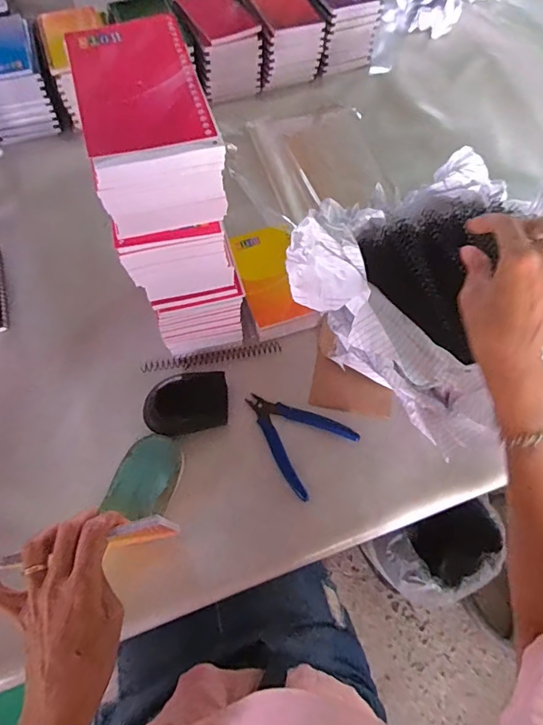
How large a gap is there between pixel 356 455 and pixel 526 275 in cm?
23.3

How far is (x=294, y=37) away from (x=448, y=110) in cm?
25.4

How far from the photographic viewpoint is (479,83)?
28.80 inches

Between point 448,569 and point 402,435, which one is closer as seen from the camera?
point 402,435

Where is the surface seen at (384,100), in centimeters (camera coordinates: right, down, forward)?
(17.8, -41.1, 73.0)

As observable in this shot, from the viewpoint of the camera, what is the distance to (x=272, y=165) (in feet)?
2.145

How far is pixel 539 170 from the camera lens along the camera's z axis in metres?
0.658

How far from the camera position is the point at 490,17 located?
2.618 feet

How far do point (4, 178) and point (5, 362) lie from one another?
0.912ft

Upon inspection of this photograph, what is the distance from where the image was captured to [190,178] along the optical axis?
308 millimetres

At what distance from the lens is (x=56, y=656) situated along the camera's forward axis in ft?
1.050

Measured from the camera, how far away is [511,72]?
74.2 centimetres

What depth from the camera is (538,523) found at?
345 millimetres

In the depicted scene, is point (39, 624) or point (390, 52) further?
point (390, 52)

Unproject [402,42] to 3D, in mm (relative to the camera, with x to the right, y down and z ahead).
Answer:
(219, -534, 777)

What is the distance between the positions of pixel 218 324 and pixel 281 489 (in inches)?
6.96

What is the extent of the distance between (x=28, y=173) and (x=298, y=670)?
27.34 inches

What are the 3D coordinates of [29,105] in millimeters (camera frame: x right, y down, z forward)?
(-331, -351, 636)

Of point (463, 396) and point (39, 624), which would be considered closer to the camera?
point (39, 624)

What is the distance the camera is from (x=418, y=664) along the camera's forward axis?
1.047 metres

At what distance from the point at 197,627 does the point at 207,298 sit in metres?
0.387

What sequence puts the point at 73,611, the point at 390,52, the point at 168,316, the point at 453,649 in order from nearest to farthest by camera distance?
the point at 73,611
the point at 168,316
the point at 390,52
the point at 453,649

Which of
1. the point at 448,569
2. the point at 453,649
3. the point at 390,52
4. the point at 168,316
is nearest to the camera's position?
the point at 168,316
